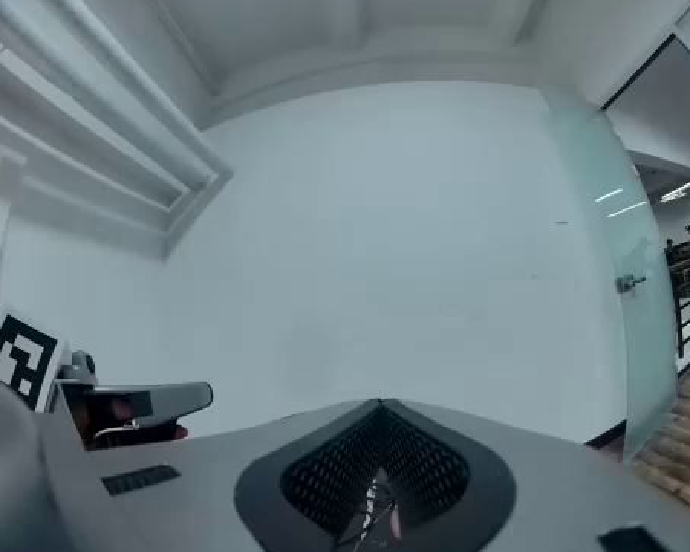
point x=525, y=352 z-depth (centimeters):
82.7
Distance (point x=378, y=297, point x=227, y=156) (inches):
47.6
